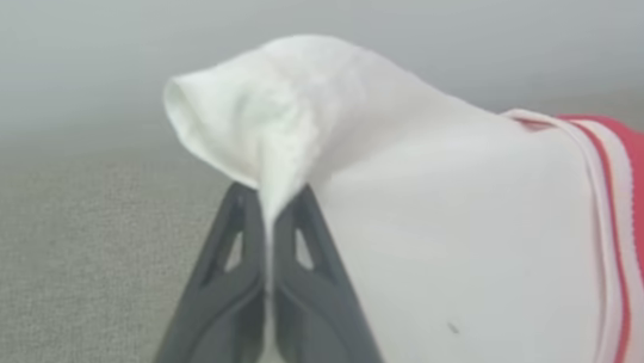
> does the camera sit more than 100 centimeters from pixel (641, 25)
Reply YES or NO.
NO
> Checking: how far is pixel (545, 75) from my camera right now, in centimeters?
64.5 centimeters
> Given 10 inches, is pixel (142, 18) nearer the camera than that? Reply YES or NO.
NO
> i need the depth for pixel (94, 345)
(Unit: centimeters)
28.9 centimeters
